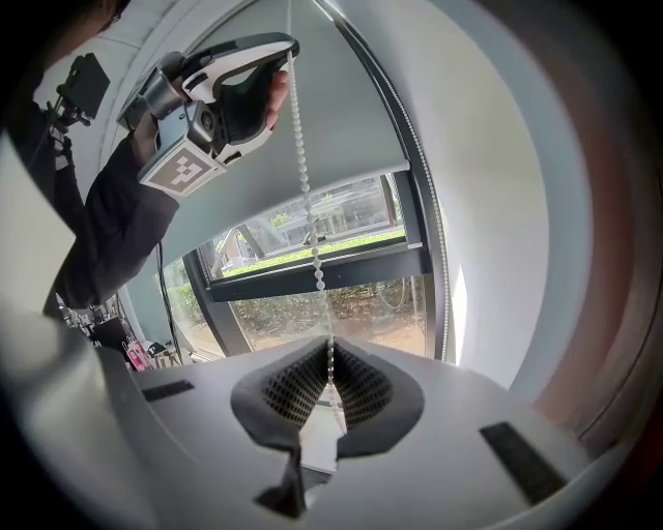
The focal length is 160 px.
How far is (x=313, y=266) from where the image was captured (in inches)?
16.93

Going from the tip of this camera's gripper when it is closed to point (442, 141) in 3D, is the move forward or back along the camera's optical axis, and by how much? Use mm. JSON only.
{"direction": "forward", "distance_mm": 66}

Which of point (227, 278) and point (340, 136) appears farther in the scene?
point (227, 278)

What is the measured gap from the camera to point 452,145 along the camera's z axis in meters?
0.155

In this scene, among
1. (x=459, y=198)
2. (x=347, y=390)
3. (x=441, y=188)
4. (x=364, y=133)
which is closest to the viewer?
(x=347, y=390)

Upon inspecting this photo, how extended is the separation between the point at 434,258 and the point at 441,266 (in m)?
0.025

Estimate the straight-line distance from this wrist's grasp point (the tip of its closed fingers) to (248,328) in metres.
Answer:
0.893

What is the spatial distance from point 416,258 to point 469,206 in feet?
0.649

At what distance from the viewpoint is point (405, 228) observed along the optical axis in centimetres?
34.0

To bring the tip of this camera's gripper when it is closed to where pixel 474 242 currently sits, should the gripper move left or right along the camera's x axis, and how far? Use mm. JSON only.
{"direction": "right", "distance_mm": 211}

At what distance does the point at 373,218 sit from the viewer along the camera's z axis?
2.258 feet

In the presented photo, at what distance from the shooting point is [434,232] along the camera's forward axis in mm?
294

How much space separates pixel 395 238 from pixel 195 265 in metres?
0.817

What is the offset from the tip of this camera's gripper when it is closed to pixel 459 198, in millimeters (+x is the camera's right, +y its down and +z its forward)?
(201, -150, 82)

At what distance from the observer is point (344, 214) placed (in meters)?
0.715

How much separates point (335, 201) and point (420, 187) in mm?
468

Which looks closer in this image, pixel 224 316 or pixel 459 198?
pixel 459 198

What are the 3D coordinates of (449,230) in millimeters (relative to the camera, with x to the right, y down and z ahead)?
(225, -61, 256)

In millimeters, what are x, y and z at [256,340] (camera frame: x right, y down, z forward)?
(-444, 462, 821)

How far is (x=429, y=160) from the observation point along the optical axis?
0.245m

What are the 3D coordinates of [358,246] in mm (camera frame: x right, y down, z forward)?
(72, -40, 406)

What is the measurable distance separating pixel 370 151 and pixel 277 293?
488mm

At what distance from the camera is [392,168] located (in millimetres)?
309

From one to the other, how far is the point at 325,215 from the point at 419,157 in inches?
20.50

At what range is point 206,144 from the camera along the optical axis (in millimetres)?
96

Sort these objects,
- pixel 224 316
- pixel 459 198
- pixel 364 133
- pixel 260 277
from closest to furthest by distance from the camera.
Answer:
pixel 459 198, pixel 364 133, pixel 260 277, pixel 224 316

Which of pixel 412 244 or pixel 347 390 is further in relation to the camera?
pixel 412 244
